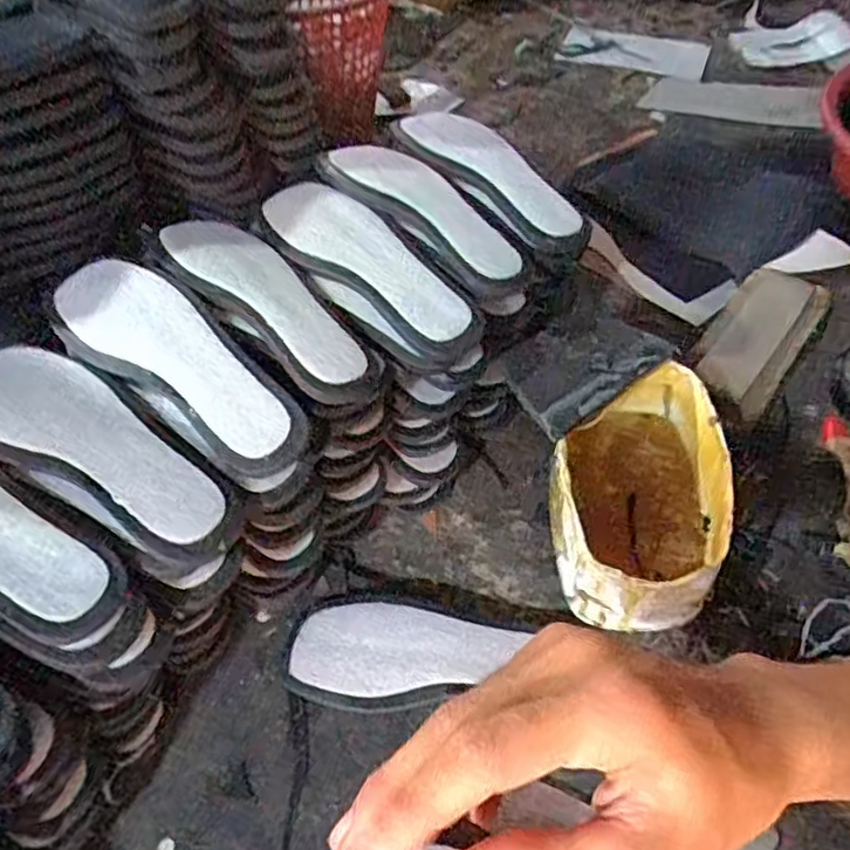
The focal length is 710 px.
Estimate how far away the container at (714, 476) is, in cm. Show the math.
Edges: (662, 363), (660, 631)
Actual span ≈ 22.1 cm
Span in pixels = √((662 - 660)² + (631 - 363)²) = 268 px
Distance from the camera = focal length × actual span / span in pixels = 710 × 22.1 / 268 = 58.5 cm
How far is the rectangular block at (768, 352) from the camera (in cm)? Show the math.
Edges: (825, 287), (740, 419)
Actual span ≈ 16.0 cm
Span in pixels = √((825 - 740)² + (419 - 287)²) = 157 px
Distance from the camera = focal length × actual span / span in pixels = 710 × 16.0 / 157 = 72.4 cm
